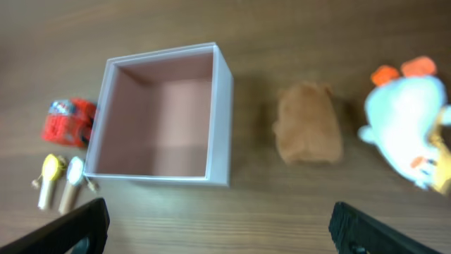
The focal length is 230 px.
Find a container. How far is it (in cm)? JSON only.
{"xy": [160, 142], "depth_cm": 41.0}
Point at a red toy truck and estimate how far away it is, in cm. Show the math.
Pixel: (69, 121)
Edges: (63, 145), (75, 98)
Apparent span = √((75 − 63)² + (145 − 98)²) = 49 px
True span ≈ 9.0 cm
Distance = focal length × true span / apparent span = 230 × 9.0 / 49 = 42.2 cm
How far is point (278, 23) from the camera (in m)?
0.415
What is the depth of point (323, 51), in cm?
37.3
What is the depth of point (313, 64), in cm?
37.2
